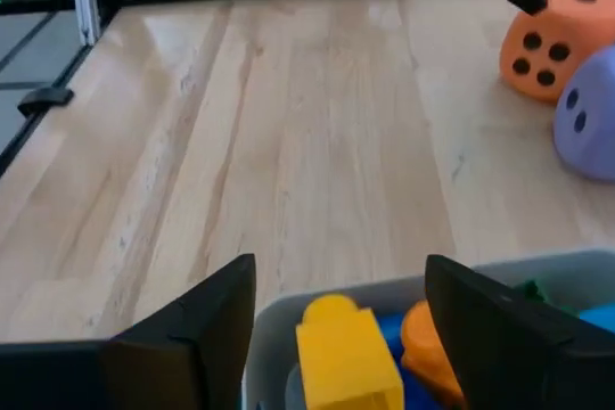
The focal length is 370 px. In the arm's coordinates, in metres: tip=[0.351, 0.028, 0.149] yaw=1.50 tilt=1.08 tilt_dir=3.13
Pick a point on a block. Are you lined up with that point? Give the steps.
Block: pixel (350, 375)
Where the gripper would land if lowered vertically: (347, 329)
Error right in the picture ≈ -0.001 m
Error up in the picture ≈ -0.019 m
Picture right, in the arm's axes = (cos(yaw), sin(yaw)) = (cos(1.50), sin(1.50)) = (0.071, 0.997)
Picture up, in the arm's axes = (-sin(yaw), cos(yaw)) = (-0.997, 0.071)
Move = error right · picture right + error up · picture up = -0.001 · (0.071, 0.997) + (-0.019) · (-0.997, 0.071) = (0.019, -0.002) m
New position = tip + move = (0.351, 0.028) + (0.019, -0.002) = (0.370, 0.026) m
Distance to move = √(0.019² + (-0.002)²) = 0.019 m
Lined up (within 0.02 m)? 0.019 < 0.02, so yes
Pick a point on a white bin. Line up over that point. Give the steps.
White bin: pixel (588, 278)
Where the gripper would land if lowered vertically: (347, 329)
Error right in the picture ≈ 0.124 m
Error up in the picture ≈ 0.037 m
Picture right, in the arm's axes = (cos(yaw), sin(yaw)) = (cos(1.50), sin(1.50)) = (0.071, 0.997)
Picture up, in the arm's axes = (-sin(yaw), cos(yaw)) = (-0.997, 0.071)
Move = error right · picture right + error up · picture up = 0.124 · (0.071, 0.997) + 0.037 · (-0.997, 0.071) = (-0.028, 0.126) m
New position = tip + move = (0.351, 0.028) + (-0.028, 0.126) = (0.323, 0.154) m
Distance to move = √((-0.028)² + 0.126²) = 0.129 m
Lined up before the move (within 0.02 m)? 0.129 ≥ 0.02, so no
